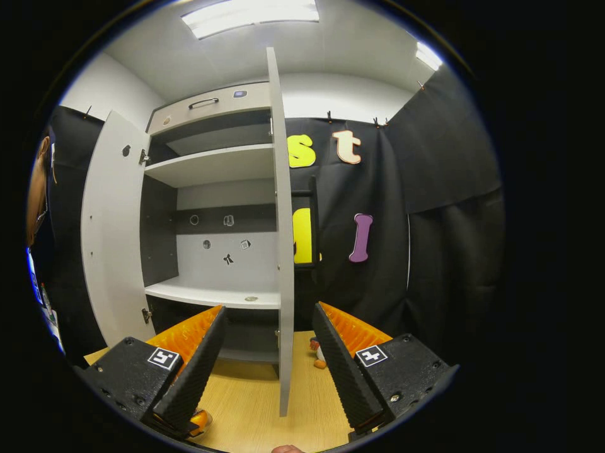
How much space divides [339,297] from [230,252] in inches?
25.22

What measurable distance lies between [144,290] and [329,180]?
1.04 m

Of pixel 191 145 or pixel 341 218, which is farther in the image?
pixel 341 218

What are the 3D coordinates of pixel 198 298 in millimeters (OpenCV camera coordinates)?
(-299, 240, 461)

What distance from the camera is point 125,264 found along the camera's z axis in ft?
1.30

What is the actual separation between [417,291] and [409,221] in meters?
0.46

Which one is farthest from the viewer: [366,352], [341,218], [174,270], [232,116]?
[341,218]

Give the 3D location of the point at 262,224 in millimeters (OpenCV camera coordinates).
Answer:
(-158, -11, 751)

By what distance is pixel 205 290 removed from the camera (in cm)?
55.3

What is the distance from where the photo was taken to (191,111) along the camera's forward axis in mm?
472

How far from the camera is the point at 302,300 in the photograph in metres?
0.94

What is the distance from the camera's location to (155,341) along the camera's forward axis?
0.201 feet

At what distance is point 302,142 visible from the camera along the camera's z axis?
1.01 meters

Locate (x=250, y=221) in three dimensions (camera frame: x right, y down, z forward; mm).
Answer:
(-207, -26, 750)

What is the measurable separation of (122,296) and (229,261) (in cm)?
47.3

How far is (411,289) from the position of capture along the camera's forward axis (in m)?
0.94

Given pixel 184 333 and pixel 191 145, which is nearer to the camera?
pixel 184 333

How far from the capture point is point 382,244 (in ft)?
3.31

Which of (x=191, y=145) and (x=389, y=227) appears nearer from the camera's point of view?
(x=191, y=145)

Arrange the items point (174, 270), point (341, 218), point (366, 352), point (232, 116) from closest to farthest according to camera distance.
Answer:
point (366, 352) → point (232, 116) → point (174, 270) → point (341, 218)

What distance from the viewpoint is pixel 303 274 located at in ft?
3.12

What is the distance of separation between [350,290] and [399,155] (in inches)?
38.96

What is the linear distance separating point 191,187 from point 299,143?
2.129ft
